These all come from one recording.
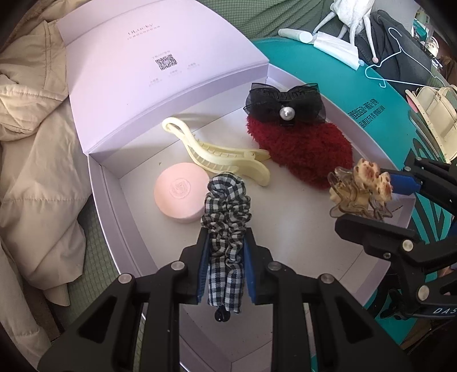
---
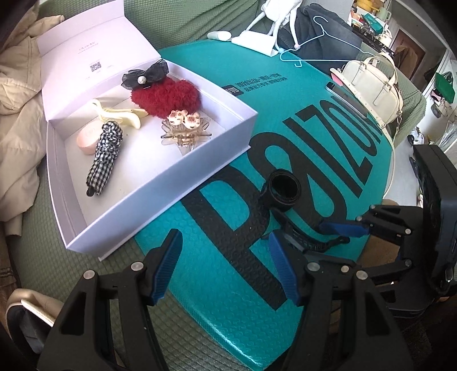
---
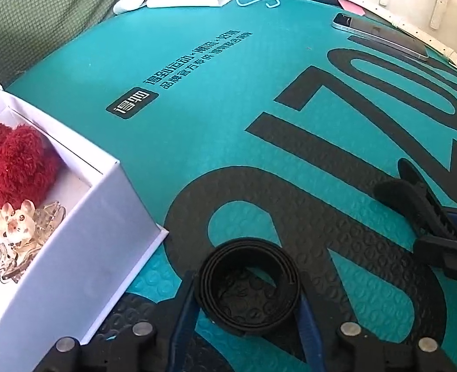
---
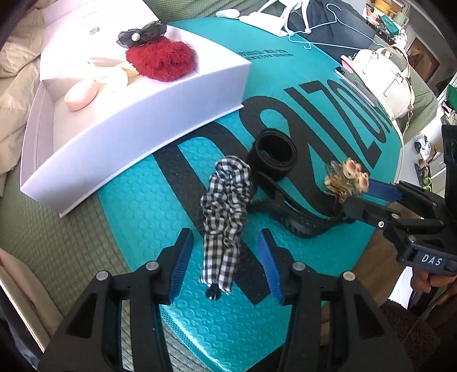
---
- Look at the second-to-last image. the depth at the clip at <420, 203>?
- Estimated at 4.7 inches.
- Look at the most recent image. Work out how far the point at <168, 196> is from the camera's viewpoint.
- 5.4 inches.
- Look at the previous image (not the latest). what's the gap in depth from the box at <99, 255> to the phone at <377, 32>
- Just about 7.6 inches.
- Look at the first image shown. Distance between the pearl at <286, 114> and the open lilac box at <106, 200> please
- My estimate is 6.1 inches.
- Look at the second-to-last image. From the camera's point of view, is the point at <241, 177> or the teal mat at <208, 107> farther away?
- The teal mat at <208, 107> lies farther out.
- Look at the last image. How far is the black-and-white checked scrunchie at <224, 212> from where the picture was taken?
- Maybe 4.5 inches.
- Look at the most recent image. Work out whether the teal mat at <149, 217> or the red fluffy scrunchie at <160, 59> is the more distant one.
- The red fluffy scrunchie, it's more distant.
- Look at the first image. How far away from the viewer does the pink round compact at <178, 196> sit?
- I'd estimate 5.4 inches.
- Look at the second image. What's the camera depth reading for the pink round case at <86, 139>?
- Around 6.9 inches.
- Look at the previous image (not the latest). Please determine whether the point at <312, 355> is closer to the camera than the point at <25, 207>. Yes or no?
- Yes
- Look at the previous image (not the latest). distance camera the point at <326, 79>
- Depth: 8.6 inches.
